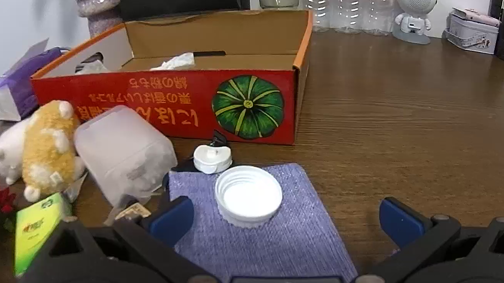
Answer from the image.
1. From the camera's view, the space between the green packet located at (50, 214) and the white jar lid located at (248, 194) lies on which side of the green packet located at (50, 214), right or left?
right
2. Seen from the camera, in which direction would pushing the white jar lid sideways never bring it nearer to the plush toy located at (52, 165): left or right?
right
3. If you faced the camera, which of your ears, left or right, would be farther from the green packet located at (50, 214)?
left
